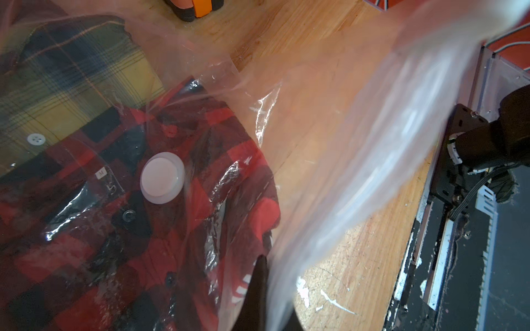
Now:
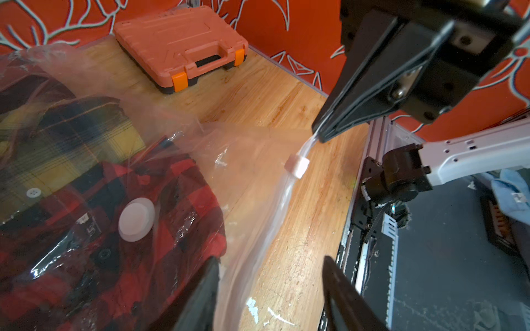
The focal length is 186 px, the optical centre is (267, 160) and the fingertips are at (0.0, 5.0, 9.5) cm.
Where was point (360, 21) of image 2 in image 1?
out of view
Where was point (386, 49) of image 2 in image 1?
out of view
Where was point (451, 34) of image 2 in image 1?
out of view
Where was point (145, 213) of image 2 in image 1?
[173, 171]
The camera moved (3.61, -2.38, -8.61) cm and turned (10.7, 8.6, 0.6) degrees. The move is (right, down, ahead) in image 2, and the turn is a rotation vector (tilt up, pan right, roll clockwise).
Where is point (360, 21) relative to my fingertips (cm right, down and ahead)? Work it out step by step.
Same point in image 1: out of view, so can't triangulate
Depth ≈ 14.7 cm
Right of the camera ≈ 7.3 cm
Down from the camera ≈ -10.3 cm
Offset = (right, down, depth) − fingertips = (7.3, -10.3, 14.7) − (0.0, 5.0, 9.5) = (7.3, -15.3, 5.2) cm
Between the fingers? no
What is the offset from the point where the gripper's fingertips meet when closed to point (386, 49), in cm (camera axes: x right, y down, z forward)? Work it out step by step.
Same point in image 1: out of view, so can't triangulate
Depth ≈ 11.9 cm
Right of the camera ≈ 7.6 cm
Down from the camera ≈ -6.7 cm
Offset = (right, down, depth) − fingertips = (7.6, -6.7, 11.9) − (0.0, 5.0, 9.5) = (7.6, -11.7, 2.4) cm
Between the fingers? no
